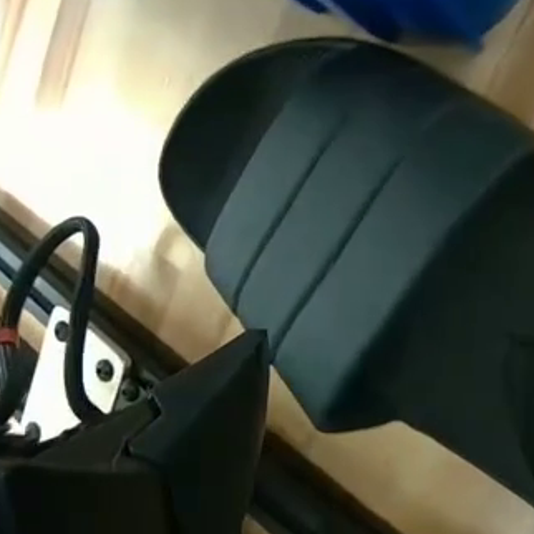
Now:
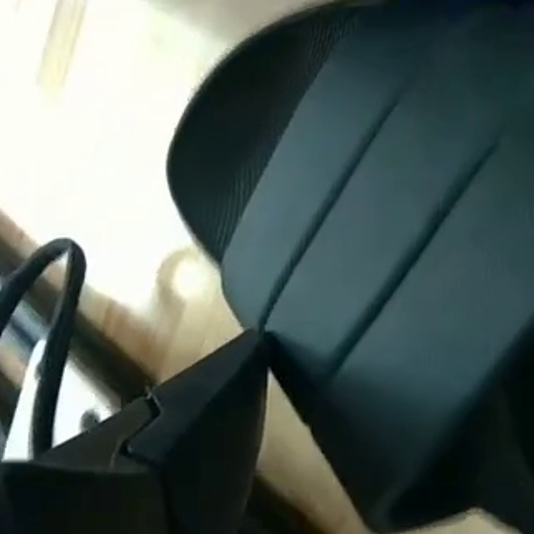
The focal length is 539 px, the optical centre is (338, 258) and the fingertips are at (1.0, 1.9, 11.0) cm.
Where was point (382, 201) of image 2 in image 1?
[318, 211]
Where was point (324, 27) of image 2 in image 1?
[291, 62]
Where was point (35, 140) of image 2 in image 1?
[41, 132]
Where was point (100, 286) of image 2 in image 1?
[105, 258]
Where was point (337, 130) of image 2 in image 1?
[292, 154]
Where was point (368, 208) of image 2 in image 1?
[309, 216]
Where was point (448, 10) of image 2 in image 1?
[379, 60]
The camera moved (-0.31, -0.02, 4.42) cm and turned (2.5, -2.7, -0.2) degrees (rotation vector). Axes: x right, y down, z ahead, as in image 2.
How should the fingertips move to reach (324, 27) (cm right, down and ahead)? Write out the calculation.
Match in image 1: (291, 62)
Lens distortion: small
With the camera's turn undone = (291, 62) rotated by (-2.5, 2.7, 0.2) degrees = (318, 89)
Disparity in y = 89 − 27 = 62 px
Pixels from centre = 89 − 258 = -169 px
Depth = (focal length × move down − pixels from centre × move ahead) ÷ disparity = (539 × (-0.02) − (-169) × 4.42) ÷ 62 = (-10.78 − (-746.98)) ÷ 62 = 736.2 ÷ 62 = 11.9 cm
Right of the camera = (x − centre x) × depth ÷ focal length = (324 − 338) × 11.9 ÷ 539 = -0.3 cm
Down from the camera = (y − centre y) × depth ÷ focal length = (27 − 258) × 11.9 ÷ 539 = -5.1 cm
Offset = (right, down, depth) − fingertips = (-0.3, -5.1, 11.9) − (1.0, 1.9, 11.0) = (-1.3, -7.0, 0.9) cm
If I closed now, would that point be between the fingertips? no
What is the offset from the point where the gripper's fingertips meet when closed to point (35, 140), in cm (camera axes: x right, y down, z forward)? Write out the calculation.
Match in image 1: (41, 132)
Lens distortion: small
With the camera's turn undone = (41, 132) rotated by (-2.5, 2.7, 0.2) degrees = (76, 158)
Disparity in x = 76 − 35 = 41 px
Pixels from centre = 76 − 338 = -262 px
Depth = (focal length × move right − pixels from centre × move ahead) ÷ disparity = (539 × (-0.31) − (-262) × 4.42) ÷ 41 = (-167.09 − (-1158.04)) ÷ 41 = 990.95 ÷ 41 = 24.2 cm
Right of the camera = (x − centre x) × depth ÷ focal length = (35 − 338) × 24.2 ÷ 539 = -13.6 cm
Down from the camera = (y − centre y) × depth ÷ focal length = (140 − 258) × 24.2 ÷ 539 = -5.3 cm
Offset = (right, down, depth) − fingertips = (-13.6, -5.3, 24.2) − (1.0, 1.9, 11.0) = (-14.6, -7.2, 13.2) cm
If I closed now, would that point be between the fingertips? no
